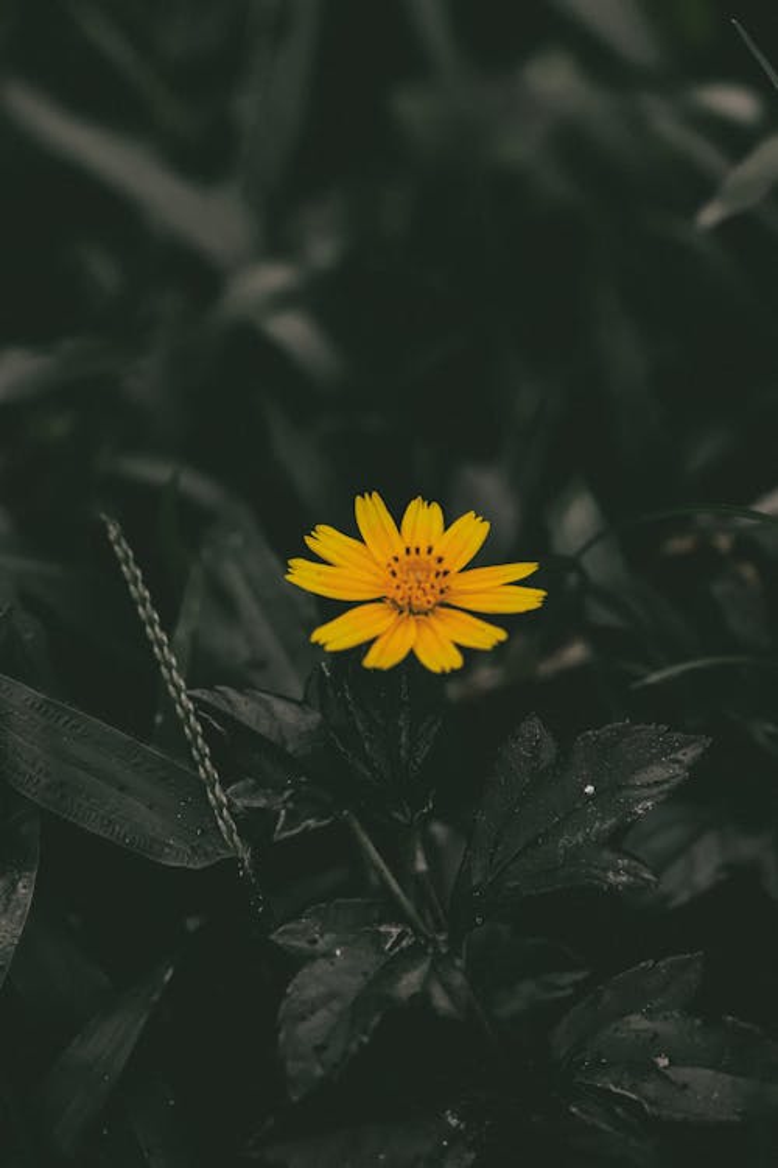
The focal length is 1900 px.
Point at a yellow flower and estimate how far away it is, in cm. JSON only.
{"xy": [411, 584], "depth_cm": 18.4}
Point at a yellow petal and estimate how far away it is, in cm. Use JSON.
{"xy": [497, 598], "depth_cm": 18.3}
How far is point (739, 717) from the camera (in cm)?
22.7
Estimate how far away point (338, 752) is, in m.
0.184
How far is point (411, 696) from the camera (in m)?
0.181
